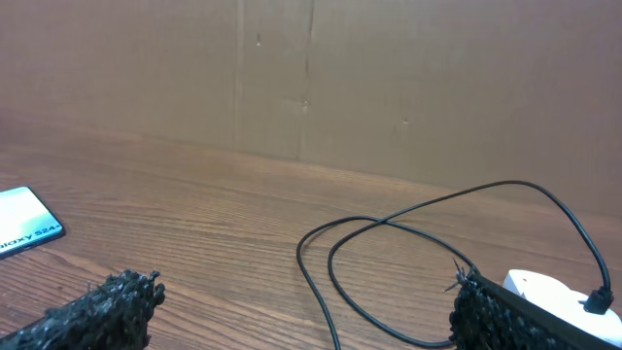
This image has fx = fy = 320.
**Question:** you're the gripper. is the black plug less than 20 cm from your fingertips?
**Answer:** No.

